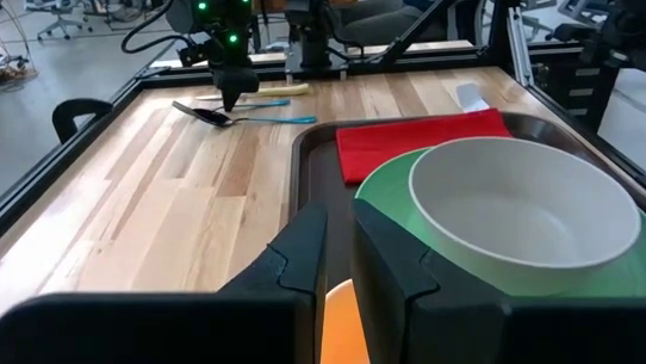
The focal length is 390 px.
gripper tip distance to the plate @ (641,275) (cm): 33.8
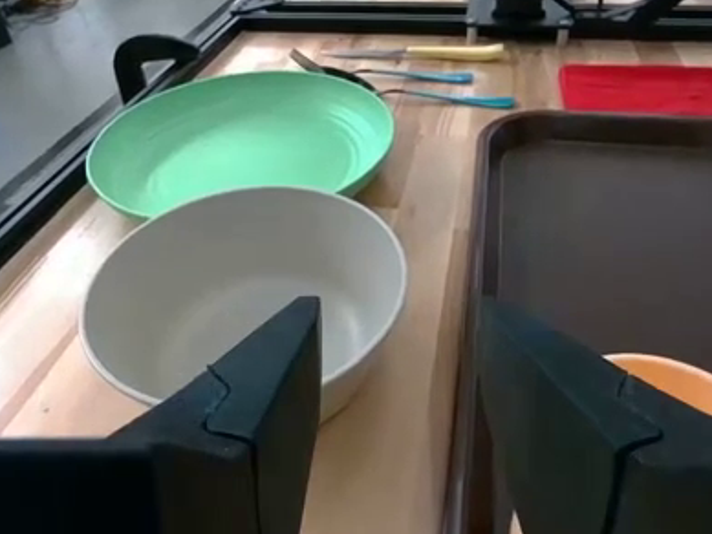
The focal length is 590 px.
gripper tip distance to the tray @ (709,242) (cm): 38.5
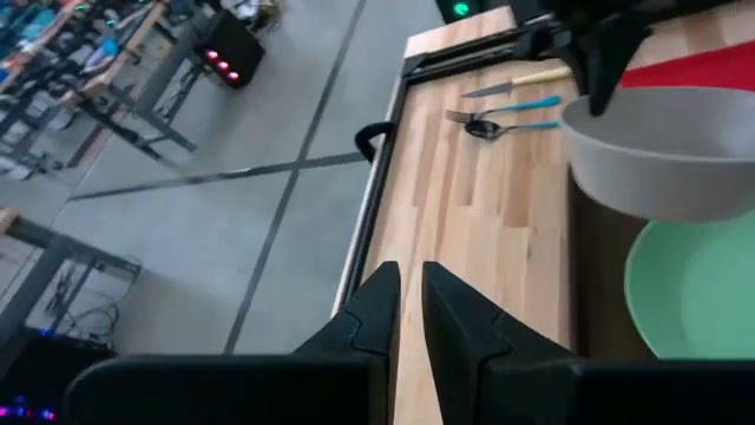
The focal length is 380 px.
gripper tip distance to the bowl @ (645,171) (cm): 22.2
